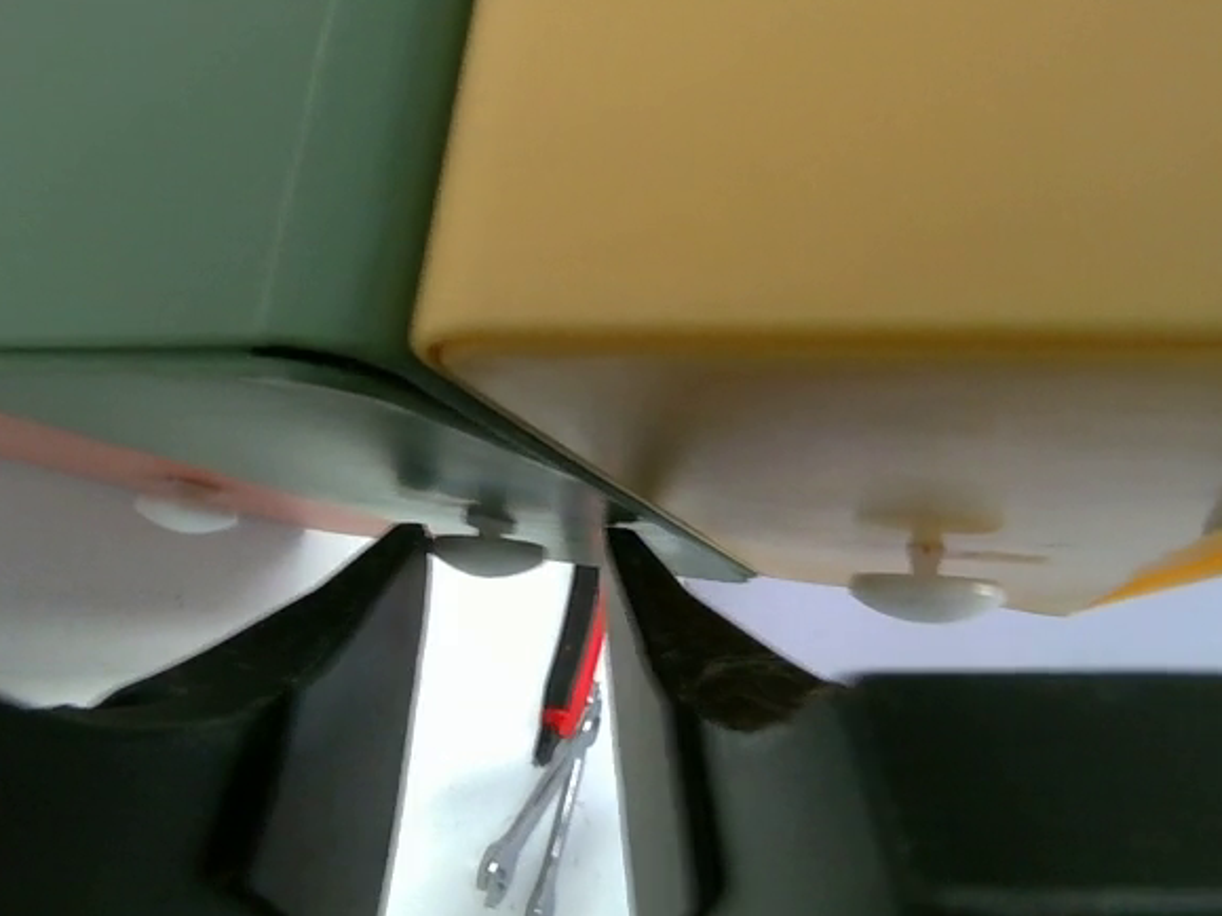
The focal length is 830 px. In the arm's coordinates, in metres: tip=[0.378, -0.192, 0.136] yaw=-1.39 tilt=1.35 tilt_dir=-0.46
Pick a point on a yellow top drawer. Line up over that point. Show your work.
Yellow top drawer: at (834, 127)
Spot straight below the gripper: (513, 544)
Gap right in the picture ≈ -0.084 m (as if seen from straight overhead; perspective puts the point's pixel right of the landing spot)
Gap up in the picture ≈ 0.036 m
Picture right, in the arm's axes = (cos(yaw), sin(yaw)) = (cos(-1.39), sin(-1.39)) = (0.180, -0.984)
Picture up, in the arm's axes = (-sin(yaw), cos(yaw)) = (0.984, 0.180)
Move = gap right × picture right + gap up × picture up = -0.084 × (0.180, -0.984) + 0.036 × (0.984, 0.180) = (0.020, 0.089) m
New position = tip + move = (0.378, -0.192) + (0.020, 0.089) = (0.398, -0.103) m
Length of the move = √(0.020² + 0.089²) = 0.091 m
Lined up before moving (within 0.02 m)? 0.091 ≥ 0.02, so no
